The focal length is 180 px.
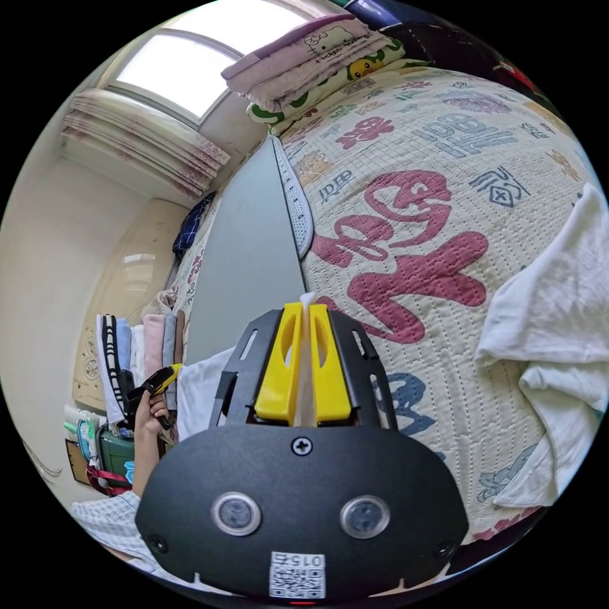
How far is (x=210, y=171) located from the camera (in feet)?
4.449

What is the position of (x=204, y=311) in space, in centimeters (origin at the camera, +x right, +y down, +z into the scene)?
(-31.2, 0.7, 50.6)

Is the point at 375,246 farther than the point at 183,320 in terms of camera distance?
No

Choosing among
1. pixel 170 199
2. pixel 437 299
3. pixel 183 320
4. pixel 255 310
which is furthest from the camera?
pixel 170 199

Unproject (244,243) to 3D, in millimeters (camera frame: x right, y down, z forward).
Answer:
(-165, -176, 454)

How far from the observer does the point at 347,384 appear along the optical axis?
0.068 meters

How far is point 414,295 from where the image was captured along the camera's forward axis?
180 millimetres

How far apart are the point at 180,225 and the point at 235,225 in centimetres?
176.9

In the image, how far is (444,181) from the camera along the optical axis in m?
0.167

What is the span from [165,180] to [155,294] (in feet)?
4.265

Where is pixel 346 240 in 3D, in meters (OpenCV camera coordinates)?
(0.062, -0.103, 0.257)

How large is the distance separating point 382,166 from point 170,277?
1874 millimetres

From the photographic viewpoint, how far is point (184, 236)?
1345mm

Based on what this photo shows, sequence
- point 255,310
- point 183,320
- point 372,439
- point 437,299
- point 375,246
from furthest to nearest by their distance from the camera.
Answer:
1. point 183,320
2. point 255,310
3. point 375,246
4. point 437,299
5. point 372,439

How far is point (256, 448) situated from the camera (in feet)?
0.142

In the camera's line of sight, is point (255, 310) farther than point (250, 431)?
Yes

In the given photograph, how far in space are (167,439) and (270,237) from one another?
980 millimetres

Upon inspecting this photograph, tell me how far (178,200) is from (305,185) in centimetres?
228.3

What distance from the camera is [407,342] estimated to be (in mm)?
175

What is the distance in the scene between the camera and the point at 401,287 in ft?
0.626

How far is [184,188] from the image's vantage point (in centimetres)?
147.7

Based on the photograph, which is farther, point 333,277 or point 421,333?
point 333,277

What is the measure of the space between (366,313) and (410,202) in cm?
17.0
